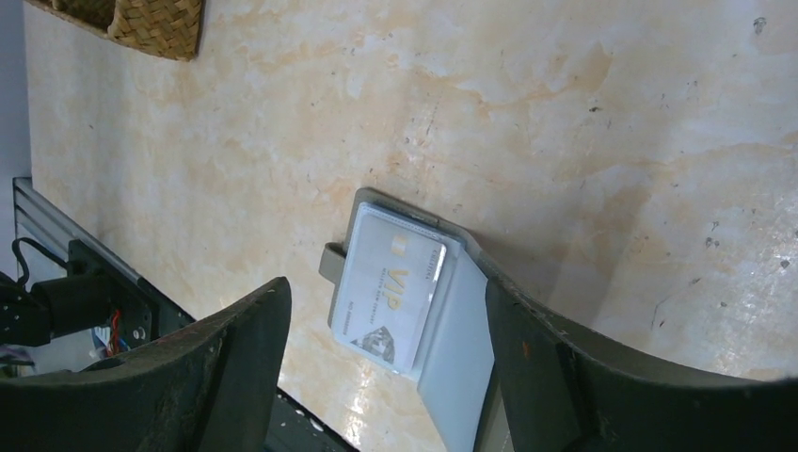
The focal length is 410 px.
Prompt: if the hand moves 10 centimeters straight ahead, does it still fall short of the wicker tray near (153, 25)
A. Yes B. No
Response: A

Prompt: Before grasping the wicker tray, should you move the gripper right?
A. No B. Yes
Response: A

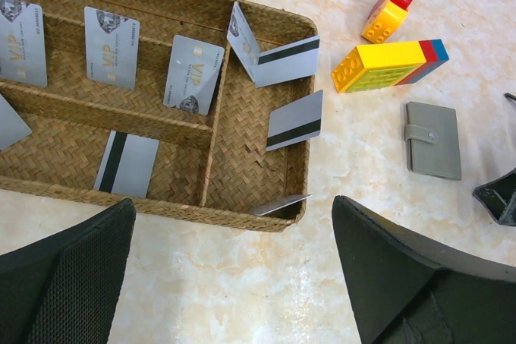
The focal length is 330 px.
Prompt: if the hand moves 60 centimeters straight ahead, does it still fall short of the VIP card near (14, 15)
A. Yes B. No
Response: B

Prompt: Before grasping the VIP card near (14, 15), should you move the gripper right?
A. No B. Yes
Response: A

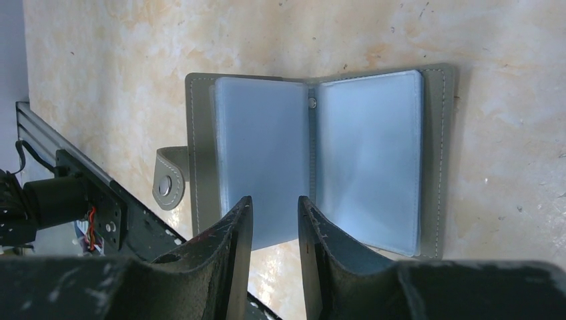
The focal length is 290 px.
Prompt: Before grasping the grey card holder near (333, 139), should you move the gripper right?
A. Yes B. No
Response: A

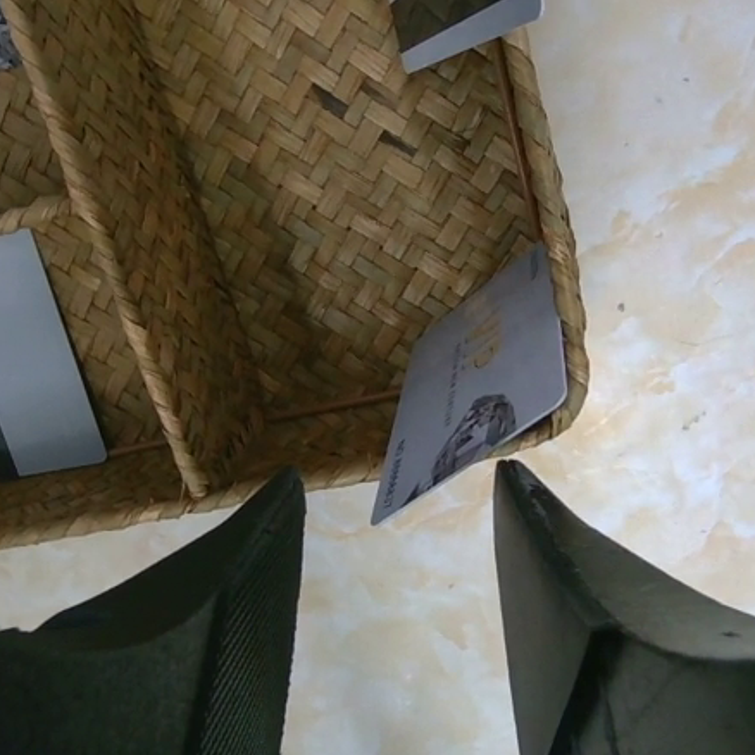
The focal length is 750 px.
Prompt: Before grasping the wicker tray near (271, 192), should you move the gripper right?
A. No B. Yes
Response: A

